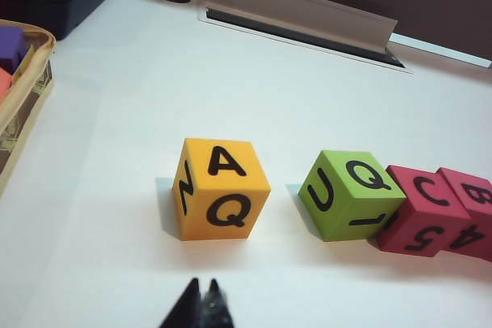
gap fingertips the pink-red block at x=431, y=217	23.5 cm
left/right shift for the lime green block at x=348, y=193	right by 8.5 cm
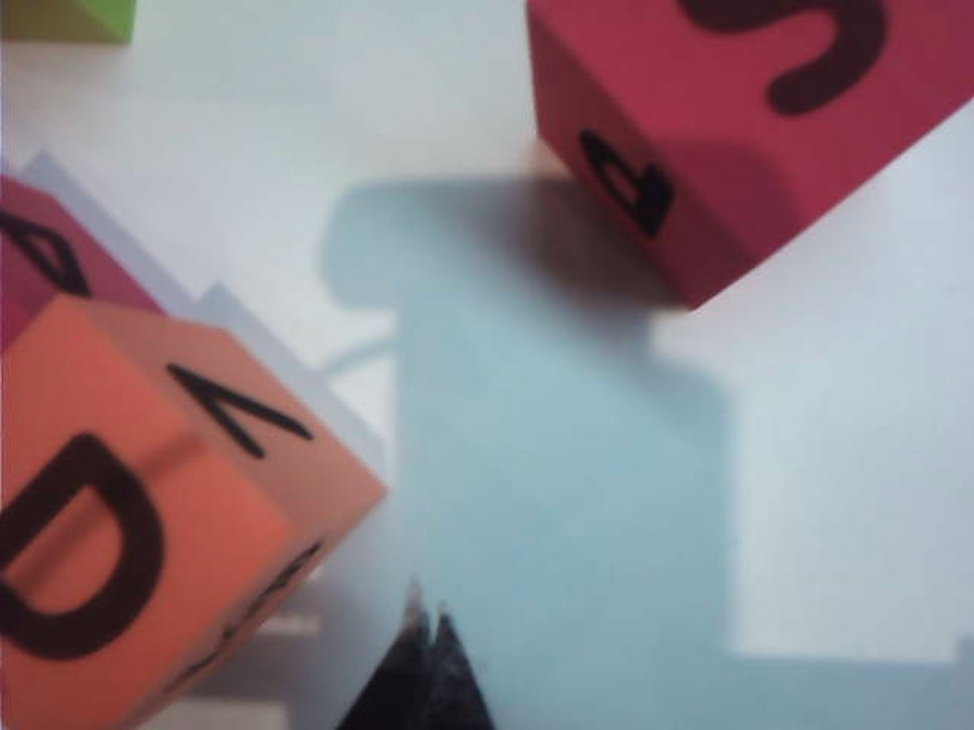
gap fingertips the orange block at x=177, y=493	4.0 cm
